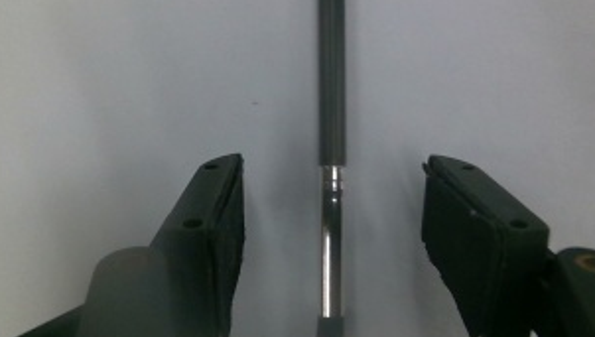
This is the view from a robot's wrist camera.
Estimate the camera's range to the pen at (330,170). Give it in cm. 11.8 centimeters
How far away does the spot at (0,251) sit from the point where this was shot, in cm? 13.2 centimeters
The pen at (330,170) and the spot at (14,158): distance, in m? 0.095 meters
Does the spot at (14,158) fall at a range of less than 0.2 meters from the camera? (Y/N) Y
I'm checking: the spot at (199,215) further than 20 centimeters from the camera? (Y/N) N
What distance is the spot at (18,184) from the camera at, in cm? 12.9 centimeters
